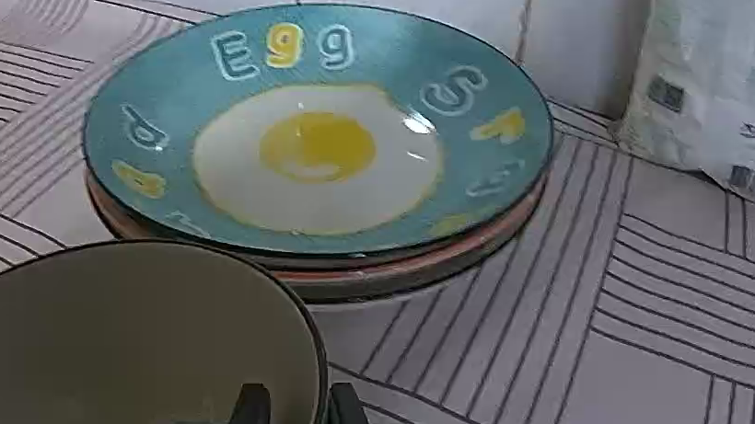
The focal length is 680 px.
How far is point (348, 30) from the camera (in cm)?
34.3
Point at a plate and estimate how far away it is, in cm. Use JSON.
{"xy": [316, 131], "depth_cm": 31.4}
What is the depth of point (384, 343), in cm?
24.0
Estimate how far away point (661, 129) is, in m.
0.297
